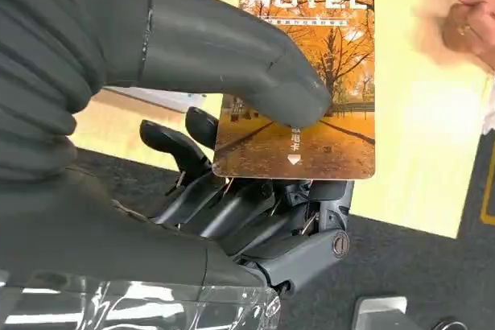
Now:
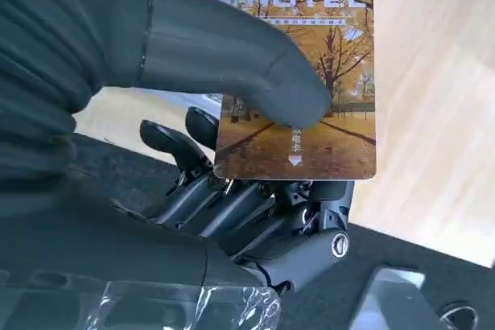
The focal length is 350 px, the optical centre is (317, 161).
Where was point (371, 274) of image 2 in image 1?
[355, 308]
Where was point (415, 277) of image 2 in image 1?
[397, 302]
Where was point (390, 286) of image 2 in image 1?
[375, 316]
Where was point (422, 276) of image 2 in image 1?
[403, 300]
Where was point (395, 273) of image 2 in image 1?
[377, 302]
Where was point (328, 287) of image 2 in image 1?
out of view
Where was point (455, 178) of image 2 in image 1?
[401, 152]
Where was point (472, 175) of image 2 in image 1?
[415, 148]
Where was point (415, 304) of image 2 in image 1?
[404, 328]
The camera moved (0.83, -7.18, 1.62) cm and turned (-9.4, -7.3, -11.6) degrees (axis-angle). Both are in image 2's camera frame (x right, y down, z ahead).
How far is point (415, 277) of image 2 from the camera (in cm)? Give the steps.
In image 1: (397, 302)
Lens distortion: small
With the camera's turn undone = (397, 302) rotated by (9.4, 7.3, 11.6) degrees = (415, 260)
Parallax in y = 260 - 277 = -17 px
Pixels from centre = 260 - 161 = 99 px
Depth = (focal length * move down - pixels from centre * move ahead) / parallax = (350 * (-7.18) - 99 * 1.62) / (-17) = (-2513 - 160.38) / (-17) = -2673.38 / (-17) = 157.3 cm
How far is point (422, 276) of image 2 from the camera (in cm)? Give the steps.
In image 1: (403, 300)
Lens distortion: small
With the camera's turn undone = (403, 300) rotated by (9.4, 7.3, 11.6) degrees = (422, 259)
Parallax in y = 259 - 276 = -17 px
Pixels from centre = 259 - 161 = 98 px
Depth = (focal length * move down - pixels from centre * move ahead) / parallax = (350 * (-7.18) - 98 * 1.62) / (-17) = (-2513 - 158.76) / (-17) = -2671.76 / (-17) = 157.2 cm
